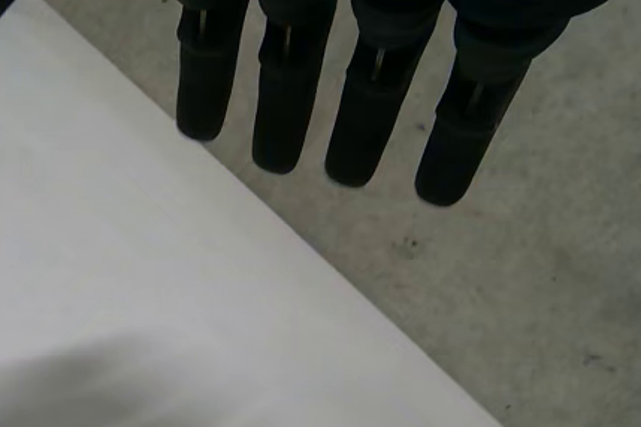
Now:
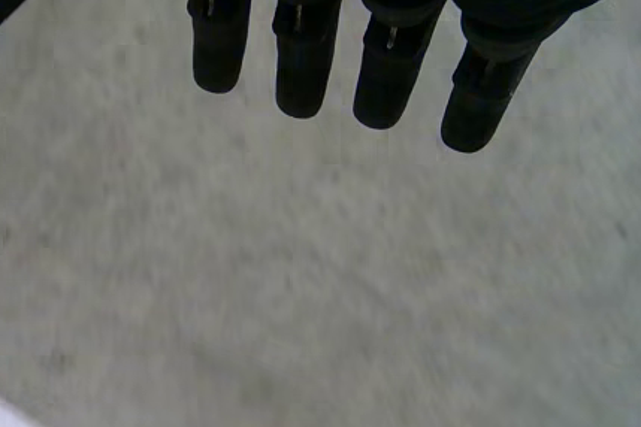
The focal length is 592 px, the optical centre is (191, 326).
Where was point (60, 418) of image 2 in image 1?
[398, 301]
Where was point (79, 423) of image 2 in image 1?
[417, 308]
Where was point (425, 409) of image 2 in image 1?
out of view
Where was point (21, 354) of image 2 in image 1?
[374, 235]
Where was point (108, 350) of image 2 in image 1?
[463, 242]
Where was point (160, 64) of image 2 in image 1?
out of view
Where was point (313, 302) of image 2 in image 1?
out of view
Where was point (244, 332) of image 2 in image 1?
[624, 242]
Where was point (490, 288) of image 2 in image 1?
out of view
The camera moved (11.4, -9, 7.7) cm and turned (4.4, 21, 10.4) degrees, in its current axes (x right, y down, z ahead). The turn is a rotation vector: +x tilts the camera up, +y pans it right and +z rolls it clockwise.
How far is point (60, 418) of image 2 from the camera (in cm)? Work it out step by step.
Same point in image 1: (398, 301)
Lens distortion: small
Corrected for the turn = (398, 301) rotated by (-4.4, -21, -10.4) degrees = (171, 331)
Disparity in x = 171 - 60 = 111 px
Pixels from centre = 171 - 191 = -20 px
Depth = (focal length · move right - pixels from centre · move ahead) / disparity = (592 · 11.4 - (-20) · 7.7) / 111 = (6748.8 - (-154)) / 111 = 6902.8 / 111 = 62.2 cm
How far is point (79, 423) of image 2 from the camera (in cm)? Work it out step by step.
Same point in image 1: (417, 308)
Lens distortion: small
Corrected for the turn = (417, 308) rotated by (-4.4, -21, -10.4) degrees = (188, 335)
Disparity in x = 188 - 79 = 109 px
Pixels from centre = 188 - 191 = -3 px
Depth = (focal length · move right - pixels from centre · move ahead) / disparity = (592 · 11.4 - (-3) · 7.7) / 109 = (6748.8 - (-23.1)) / 109 = 6771.9 / 109 = 62.1 cm
